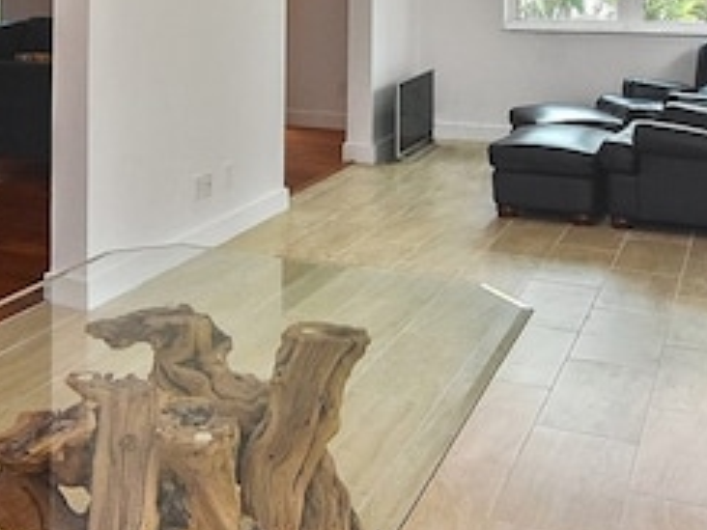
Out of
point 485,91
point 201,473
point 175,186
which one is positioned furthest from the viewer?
point 485,91

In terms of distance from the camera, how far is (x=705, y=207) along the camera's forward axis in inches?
255

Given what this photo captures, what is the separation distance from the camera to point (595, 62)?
9.27 meters

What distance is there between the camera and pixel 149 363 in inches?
96.3

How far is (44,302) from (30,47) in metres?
6.72

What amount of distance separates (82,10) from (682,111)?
3.42 metres

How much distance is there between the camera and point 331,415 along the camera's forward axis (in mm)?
2390

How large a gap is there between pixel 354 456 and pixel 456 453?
49.9 inches

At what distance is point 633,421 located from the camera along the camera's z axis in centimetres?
386

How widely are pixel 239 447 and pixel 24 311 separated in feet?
3.99

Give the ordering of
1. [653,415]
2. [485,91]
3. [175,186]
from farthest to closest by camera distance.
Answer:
[485,91]
[175,186]
[653,415]

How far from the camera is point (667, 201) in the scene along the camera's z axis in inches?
258

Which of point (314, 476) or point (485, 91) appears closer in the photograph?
point (314, 476)

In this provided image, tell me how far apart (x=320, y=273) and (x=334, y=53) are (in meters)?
7.09

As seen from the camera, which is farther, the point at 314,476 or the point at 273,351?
the point at 273,351

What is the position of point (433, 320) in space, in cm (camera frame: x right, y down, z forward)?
(18, 13, 308)

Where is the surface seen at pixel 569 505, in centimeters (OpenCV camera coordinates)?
(51, 58, 322)

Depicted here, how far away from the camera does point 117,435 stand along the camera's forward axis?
204cm

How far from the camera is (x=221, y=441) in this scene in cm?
204

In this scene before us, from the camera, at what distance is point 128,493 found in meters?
1.89

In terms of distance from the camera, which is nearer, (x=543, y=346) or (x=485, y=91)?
(x=543, y=346)

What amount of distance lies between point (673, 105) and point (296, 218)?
2.06 meters

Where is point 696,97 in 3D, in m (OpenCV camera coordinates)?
(1.90, -0.95, 7.45)
